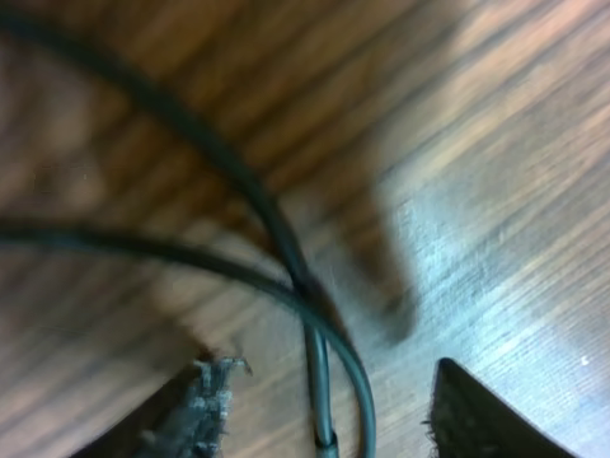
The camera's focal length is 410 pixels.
Measure how far the surface at [141, 323] and the surface at [193, 60] are from each other.
~5.5 centimeters
distance camera the surface at [549, 129]
~8.0 centimeters
what is distance of the surface at [193, 60] to the camera
~6.6 centimeters
Find the depth of the surface at [409, 163].
~8.0 centimeters
Could you estimate how far the surface at [141, 323] is from the camera?
~9.0 centimeters
Checking: how far is the surface at [505, 78] from my camera right now?
~7.3 centimeters
